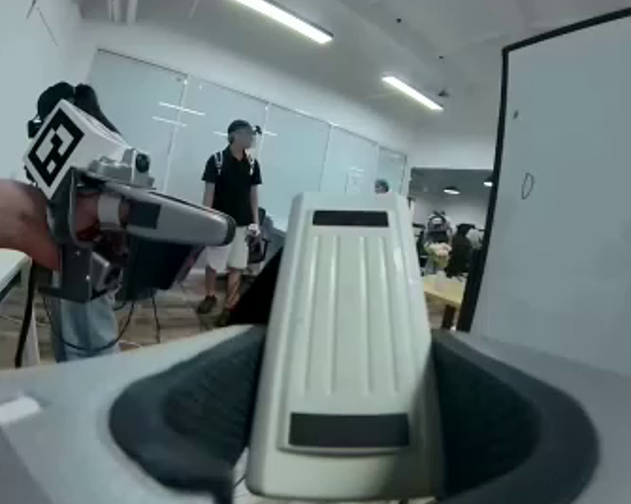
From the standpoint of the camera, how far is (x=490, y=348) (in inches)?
3.00

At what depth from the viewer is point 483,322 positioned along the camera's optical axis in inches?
27.47

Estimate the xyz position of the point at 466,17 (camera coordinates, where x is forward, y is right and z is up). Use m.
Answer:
(2.612, 1.982, 3.039)

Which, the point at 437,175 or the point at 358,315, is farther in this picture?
the point at 437,175

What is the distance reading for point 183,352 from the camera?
78 millimetres

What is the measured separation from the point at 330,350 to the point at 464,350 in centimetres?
4.1

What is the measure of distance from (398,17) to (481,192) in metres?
3.470

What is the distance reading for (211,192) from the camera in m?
2.810

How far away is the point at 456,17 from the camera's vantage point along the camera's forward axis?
2668 millimetres

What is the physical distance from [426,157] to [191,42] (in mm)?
4810

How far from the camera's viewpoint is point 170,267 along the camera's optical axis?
0.851ft

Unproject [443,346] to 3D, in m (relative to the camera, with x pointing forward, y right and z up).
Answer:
(0.085, 0.039, -0.031)

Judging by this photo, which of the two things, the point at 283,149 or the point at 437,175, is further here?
the point at 437,175

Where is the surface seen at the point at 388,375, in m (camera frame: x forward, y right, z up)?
(0.085, 0.022, -0.039)

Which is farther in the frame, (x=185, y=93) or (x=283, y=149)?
(x=283, y=149)

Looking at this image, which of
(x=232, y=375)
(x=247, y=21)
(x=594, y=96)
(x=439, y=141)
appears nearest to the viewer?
(x=232, y=375)

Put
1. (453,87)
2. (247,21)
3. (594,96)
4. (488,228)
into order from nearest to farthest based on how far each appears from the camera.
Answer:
(594,96) → (488,228) → (247,21) → (453,87)

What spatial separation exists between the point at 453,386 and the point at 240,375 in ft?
0.209

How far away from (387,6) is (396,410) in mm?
4388

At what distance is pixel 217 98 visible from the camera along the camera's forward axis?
3.566 m

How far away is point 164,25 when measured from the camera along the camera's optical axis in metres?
2.874

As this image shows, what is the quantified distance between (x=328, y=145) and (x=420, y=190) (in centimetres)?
231.7

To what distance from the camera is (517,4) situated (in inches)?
80.36
